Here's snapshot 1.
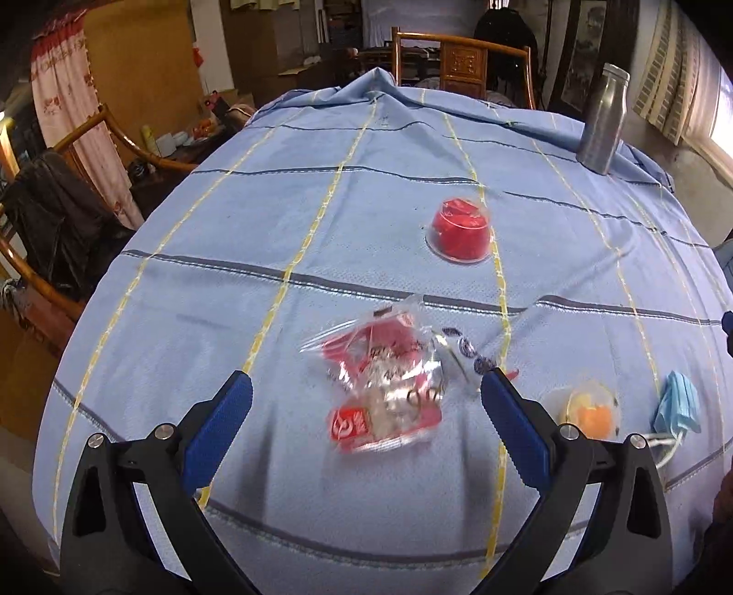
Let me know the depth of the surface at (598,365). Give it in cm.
14.8 centimetres

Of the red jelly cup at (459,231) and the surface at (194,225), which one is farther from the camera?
The surface at (194,225)

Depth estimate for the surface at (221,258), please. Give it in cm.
21.8 centimetres

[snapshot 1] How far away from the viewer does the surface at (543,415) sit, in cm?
7.2 centimetres

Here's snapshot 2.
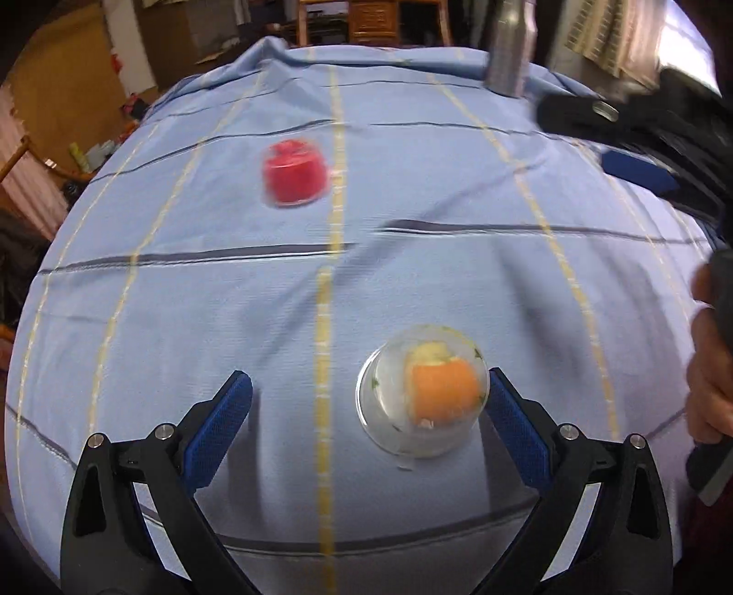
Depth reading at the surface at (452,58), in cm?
36.6 centimetres

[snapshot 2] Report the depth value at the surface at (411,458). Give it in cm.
10.4 centimetres

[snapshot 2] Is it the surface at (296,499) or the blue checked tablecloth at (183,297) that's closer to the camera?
The surface at (296,499)

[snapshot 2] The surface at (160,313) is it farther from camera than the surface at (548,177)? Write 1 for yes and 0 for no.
0

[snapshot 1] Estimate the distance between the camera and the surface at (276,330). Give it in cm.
17.7 centimetres

